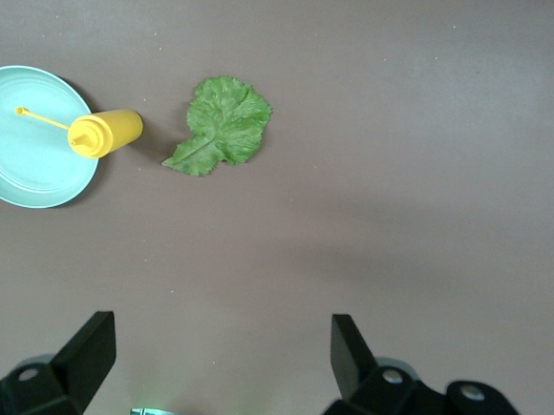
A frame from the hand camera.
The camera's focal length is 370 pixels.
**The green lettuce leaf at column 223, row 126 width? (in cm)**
11.0 cm.

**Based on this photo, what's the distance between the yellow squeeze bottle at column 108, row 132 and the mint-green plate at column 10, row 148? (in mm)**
233 mm.

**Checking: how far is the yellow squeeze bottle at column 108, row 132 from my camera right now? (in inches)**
15.7 in.

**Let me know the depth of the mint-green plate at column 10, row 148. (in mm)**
531 mm.

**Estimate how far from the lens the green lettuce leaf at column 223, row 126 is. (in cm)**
52.6 cm.

